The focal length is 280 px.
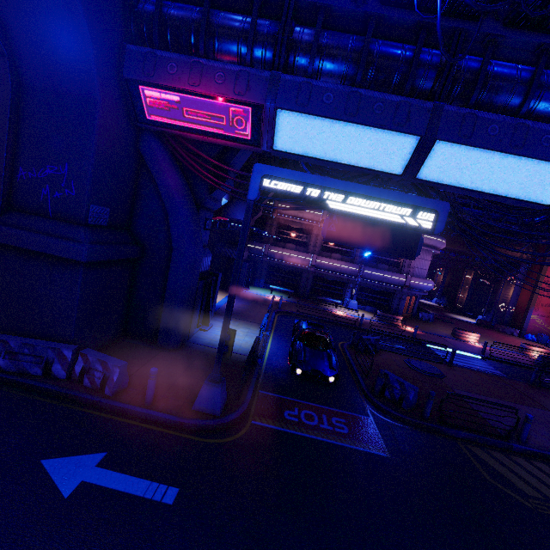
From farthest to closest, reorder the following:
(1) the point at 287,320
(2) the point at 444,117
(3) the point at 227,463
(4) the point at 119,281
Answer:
(1) the point at 287,320 > (4) the point at 119,281 > (2) the point at 444,117 > (3) the point at 227,463

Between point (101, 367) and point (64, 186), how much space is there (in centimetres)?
576

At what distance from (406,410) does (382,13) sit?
13.2 metres

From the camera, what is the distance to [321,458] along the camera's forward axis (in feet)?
24.7

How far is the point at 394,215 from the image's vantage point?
7387 mm

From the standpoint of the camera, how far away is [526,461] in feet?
30.8

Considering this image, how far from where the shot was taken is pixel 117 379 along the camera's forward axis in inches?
311

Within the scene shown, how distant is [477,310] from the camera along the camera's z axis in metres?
43.0

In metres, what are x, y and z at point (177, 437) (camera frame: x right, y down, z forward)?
(-2.54, 4.24, 7.15)

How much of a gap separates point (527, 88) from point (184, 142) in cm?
1101

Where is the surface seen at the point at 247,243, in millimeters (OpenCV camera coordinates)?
(-2841, -3292, 28859)

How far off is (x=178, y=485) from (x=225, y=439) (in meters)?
1.73

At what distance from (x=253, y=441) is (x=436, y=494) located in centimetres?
494

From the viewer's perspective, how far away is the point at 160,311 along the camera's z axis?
37.9ft

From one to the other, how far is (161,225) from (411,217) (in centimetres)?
910

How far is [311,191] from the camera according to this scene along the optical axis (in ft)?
24.5

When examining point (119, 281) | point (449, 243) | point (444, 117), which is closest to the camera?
point (444, 117)

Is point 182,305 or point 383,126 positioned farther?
point 182,305

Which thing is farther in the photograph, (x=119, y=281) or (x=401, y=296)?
(x=401, y=296)

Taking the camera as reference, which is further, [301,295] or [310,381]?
[301,295]

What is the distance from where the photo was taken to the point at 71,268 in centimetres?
853

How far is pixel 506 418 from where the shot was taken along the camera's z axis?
1188cm

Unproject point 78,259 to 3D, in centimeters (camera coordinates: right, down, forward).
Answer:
(-585, -45, 819)
